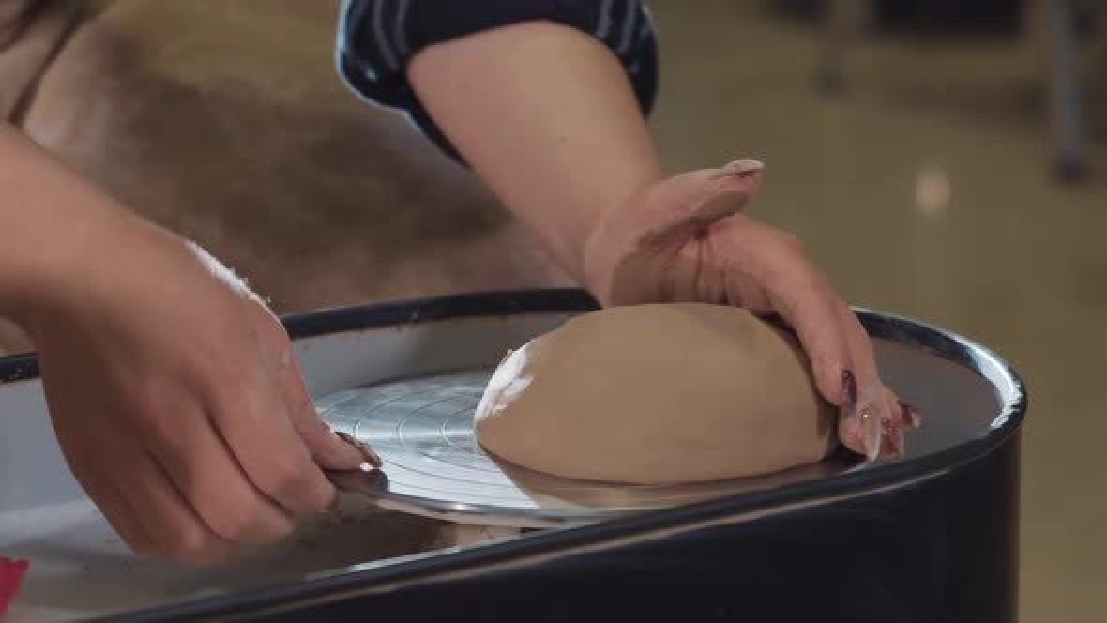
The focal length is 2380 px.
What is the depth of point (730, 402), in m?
1.190
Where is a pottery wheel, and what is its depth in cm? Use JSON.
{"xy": [483, 479], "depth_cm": 115.6}
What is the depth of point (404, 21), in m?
1.541
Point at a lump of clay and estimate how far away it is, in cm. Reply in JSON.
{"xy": [655, 398], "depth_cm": 118.7}
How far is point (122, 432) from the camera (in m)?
1.116
